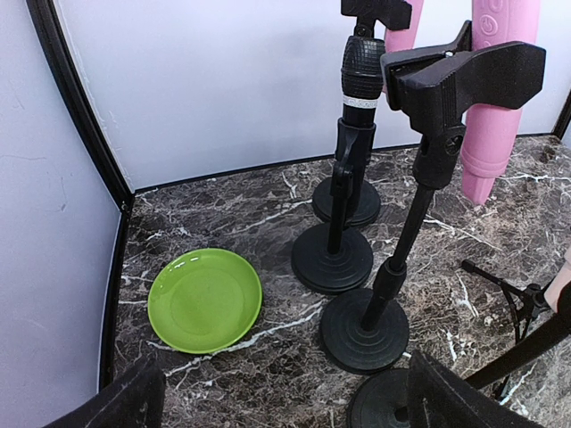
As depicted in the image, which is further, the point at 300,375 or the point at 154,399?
the point at 300,375

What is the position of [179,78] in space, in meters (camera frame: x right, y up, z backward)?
(-0.155, 0.218, -0.436)

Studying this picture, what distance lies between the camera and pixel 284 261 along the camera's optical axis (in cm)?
41.9

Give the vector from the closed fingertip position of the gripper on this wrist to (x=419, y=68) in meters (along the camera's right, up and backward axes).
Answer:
(0.059, 0.118, -0.021)

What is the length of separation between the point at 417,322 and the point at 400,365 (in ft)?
0.20

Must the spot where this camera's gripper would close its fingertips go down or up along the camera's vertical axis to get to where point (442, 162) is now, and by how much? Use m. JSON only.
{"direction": "up", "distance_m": 0.081}

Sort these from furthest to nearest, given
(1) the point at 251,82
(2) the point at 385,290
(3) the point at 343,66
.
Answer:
1. (1) the point at 251,82
2. (3) the point at 343,66
3. (2) the point at 385,290

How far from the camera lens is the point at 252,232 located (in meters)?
0.46

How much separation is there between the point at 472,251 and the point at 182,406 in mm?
449

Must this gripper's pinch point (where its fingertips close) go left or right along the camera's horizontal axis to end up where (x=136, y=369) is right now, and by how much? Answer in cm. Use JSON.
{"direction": "left", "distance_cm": 4.6}

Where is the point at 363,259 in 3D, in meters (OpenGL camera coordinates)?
(0.114, -0.059, -0.392)

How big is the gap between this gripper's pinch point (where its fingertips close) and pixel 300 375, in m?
0.25

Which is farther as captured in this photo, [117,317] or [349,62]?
[117,317]

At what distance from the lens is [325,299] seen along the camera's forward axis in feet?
1.23

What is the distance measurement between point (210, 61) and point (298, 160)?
24.6cm

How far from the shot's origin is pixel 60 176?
365mm

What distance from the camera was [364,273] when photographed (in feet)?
1.24

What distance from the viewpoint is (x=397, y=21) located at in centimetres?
23.7

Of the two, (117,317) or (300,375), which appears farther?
(117,317)

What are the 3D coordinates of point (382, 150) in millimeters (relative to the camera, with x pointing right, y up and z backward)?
(208, 129, -576)

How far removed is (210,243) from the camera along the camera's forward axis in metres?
0.45

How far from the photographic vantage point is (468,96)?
0.11 m

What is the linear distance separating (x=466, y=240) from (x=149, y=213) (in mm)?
525

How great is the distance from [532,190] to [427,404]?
2.073ft

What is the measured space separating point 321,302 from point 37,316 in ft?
1.14

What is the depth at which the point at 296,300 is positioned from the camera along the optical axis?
1.239ft

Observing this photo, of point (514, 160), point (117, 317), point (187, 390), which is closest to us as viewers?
point (187, 390)
